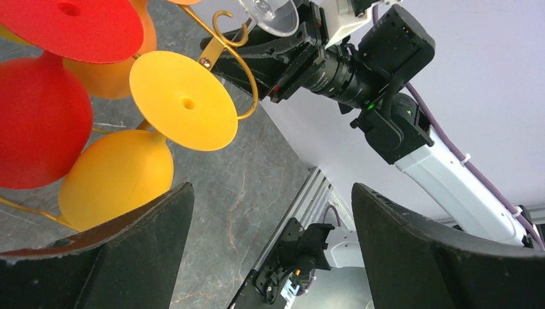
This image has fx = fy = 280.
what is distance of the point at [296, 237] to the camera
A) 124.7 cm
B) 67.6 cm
B)
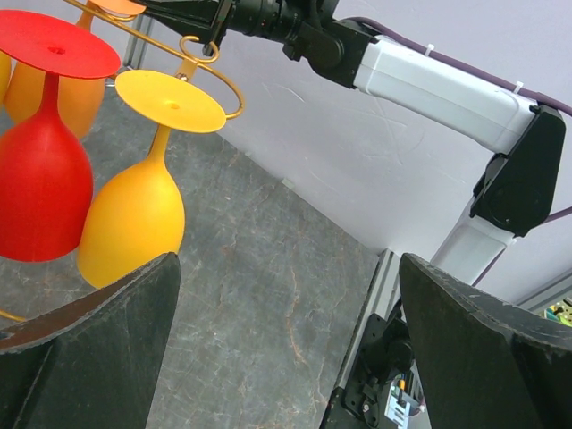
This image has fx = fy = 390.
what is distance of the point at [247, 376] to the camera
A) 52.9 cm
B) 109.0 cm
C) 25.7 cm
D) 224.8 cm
A)
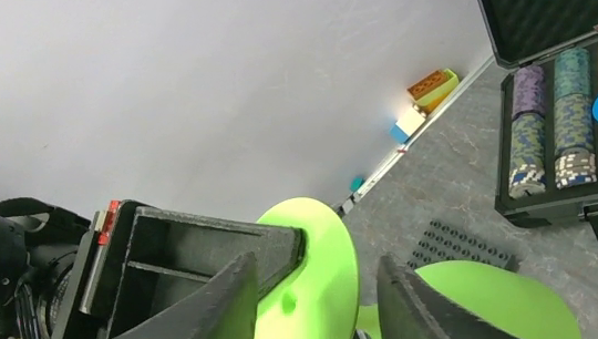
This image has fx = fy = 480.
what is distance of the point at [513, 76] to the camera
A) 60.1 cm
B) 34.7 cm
A)
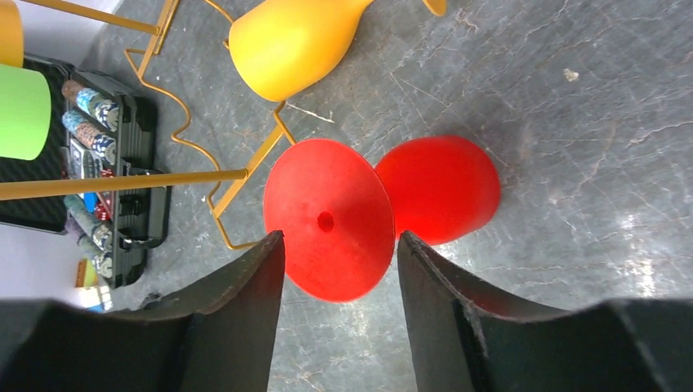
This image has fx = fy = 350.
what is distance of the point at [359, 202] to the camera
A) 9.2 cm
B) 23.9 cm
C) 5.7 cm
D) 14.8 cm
D)
